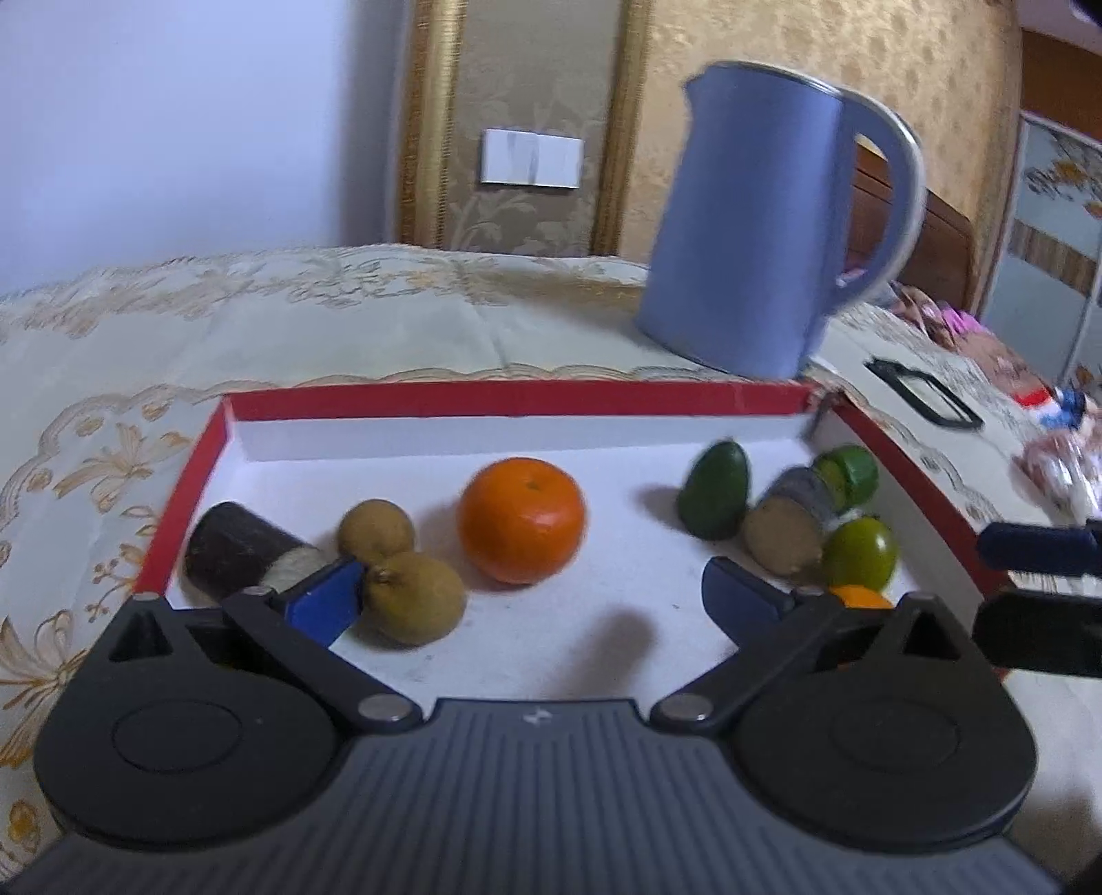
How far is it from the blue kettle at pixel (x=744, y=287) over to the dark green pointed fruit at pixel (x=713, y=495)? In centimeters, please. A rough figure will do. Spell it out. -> nineteen centimetres
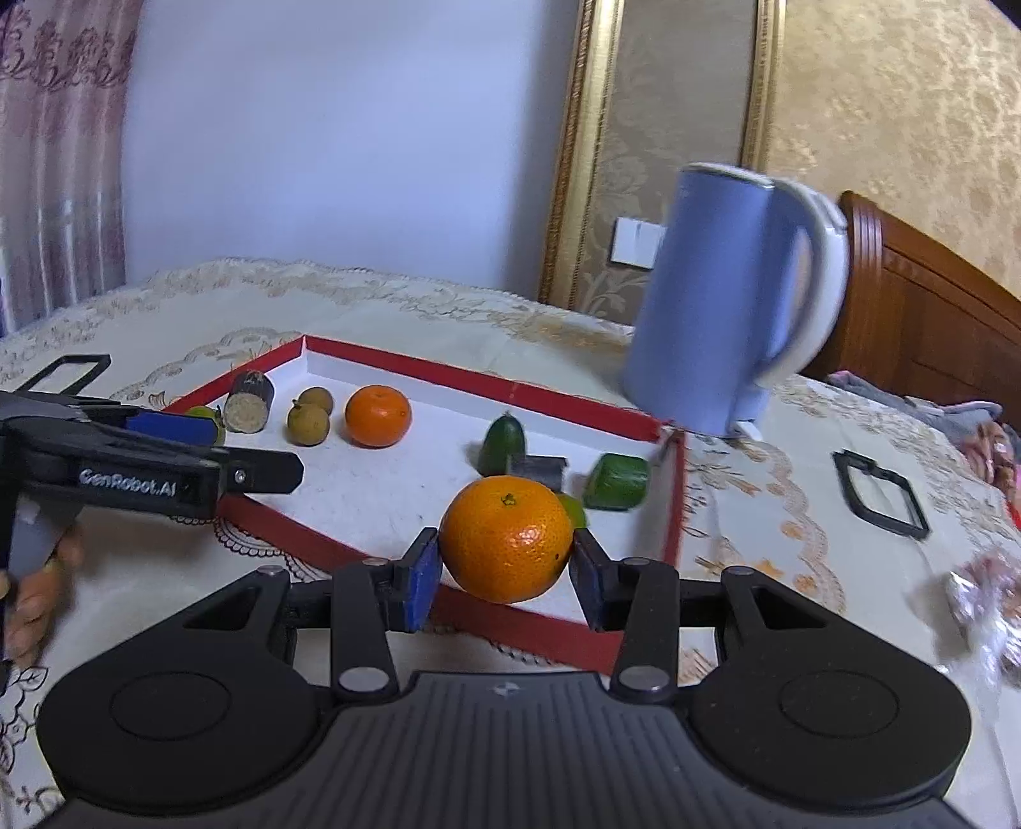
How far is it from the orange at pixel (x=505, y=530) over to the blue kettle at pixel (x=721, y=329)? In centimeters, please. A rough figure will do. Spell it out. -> thirty-one centimetres
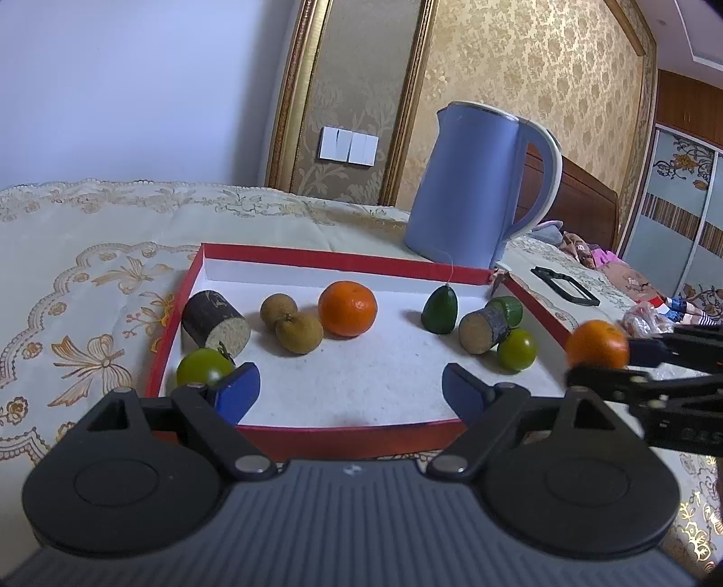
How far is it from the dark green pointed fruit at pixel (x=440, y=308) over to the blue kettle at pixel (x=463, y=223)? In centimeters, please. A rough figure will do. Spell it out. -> nineteen centimetres
